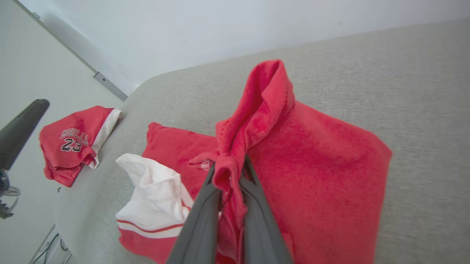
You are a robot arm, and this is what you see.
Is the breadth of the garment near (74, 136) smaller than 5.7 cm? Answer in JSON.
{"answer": false}
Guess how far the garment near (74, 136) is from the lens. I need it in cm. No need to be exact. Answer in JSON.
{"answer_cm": 40}
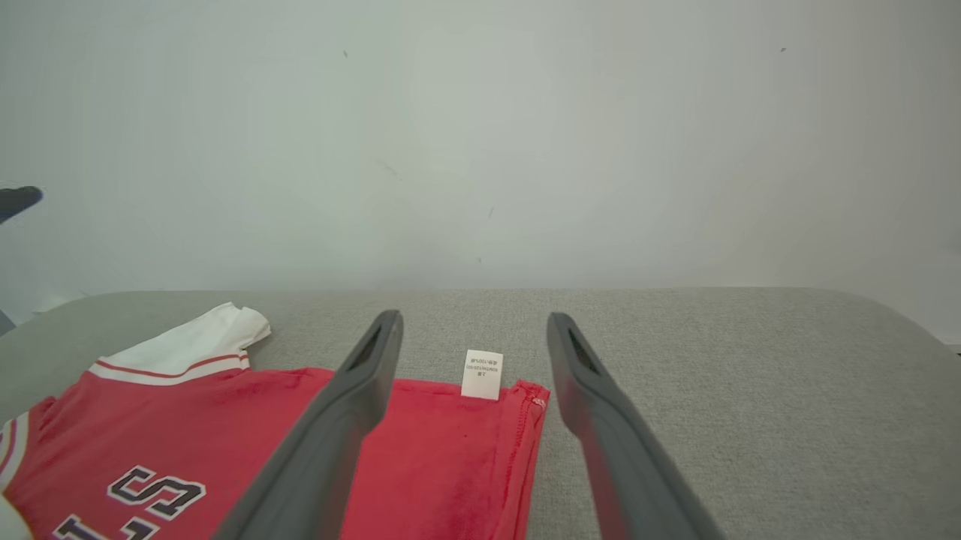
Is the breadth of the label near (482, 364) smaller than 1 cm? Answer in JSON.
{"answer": false}
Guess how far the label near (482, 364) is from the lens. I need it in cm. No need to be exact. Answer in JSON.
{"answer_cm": 25}
